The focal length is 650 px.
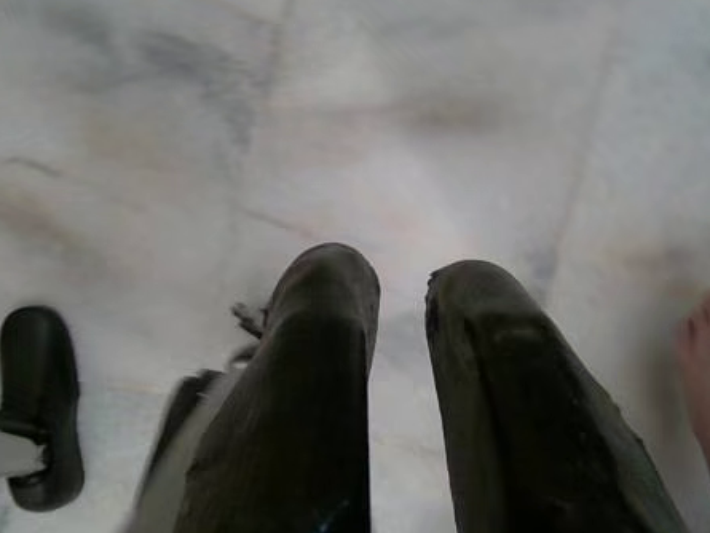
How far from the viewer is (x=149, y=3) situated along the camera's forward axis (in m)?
0.649

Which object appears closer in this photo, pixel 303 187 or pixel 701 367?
pixel 701 367

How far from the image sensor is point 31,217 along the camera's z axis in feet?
2.140

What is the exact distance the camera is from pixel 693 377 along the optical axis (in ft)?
1.883

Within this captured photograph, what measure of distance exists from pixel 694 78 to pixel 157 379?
63.3 cm

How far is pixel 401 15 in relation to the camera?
65.2 cm

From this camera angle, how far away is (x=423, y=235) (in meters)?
0.657

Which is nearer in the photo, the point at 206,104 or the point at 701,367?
the point at 701,367

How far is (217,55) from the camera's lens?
0.651 meters

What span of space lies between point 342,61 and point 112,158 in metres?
0.253

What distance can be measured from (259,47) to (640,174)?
0.413 metres

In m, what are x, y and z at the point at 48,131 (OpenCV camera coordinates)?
(-0.311, -0.137, 0.651)

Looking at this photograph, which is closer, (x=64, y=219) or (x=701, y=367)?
(x=701, y=367)

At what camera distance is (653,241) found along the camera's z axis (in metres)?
0.661

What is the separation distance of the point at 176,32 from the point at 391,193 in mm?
274

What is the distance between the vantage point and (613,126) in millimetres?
658

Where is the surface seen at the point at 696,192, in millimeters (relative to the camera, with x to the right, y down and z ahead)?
(353, -77, 660)

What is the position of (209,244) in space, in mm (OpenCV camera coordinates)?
(-147, -22, 654)

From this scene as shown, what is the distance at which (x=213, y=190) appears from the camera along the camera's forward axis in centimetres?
65.3

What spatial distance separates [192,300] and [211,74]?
0.757 ft

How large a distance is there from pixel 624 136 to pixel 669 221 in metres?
0.099
